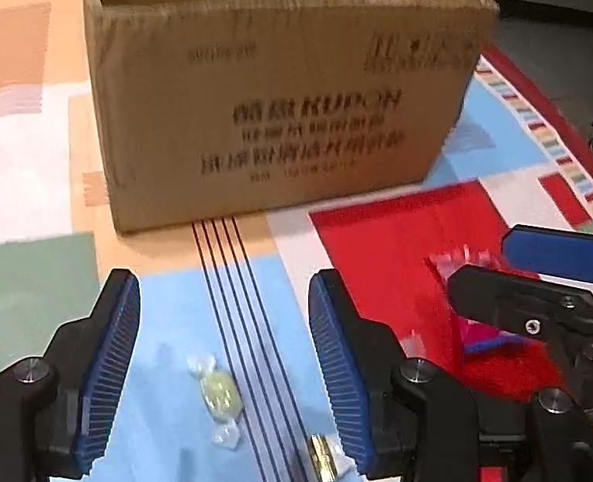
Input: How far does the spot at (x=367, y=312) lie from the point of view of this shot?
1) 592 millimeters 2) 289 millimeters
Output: 2) 289 millimeters
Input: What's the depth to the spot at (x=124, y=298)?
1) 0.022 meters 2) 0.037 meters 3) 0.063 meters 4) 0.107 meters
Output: 4) 0.107 meters
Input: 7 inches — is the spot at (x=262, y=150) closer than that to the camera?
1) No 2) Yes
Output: 1) No
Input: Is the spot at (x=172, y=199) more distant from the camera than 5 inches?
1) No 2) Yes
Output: 2) Yes
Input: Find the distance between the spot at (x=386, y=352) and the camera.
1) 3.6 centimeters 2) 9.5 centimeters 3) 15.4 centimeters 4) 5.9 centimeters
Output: 2) 9.5 centimeters
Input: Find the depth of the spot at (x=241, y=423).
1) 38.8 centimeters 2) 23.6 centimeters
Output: 2) 23.6 centimeters
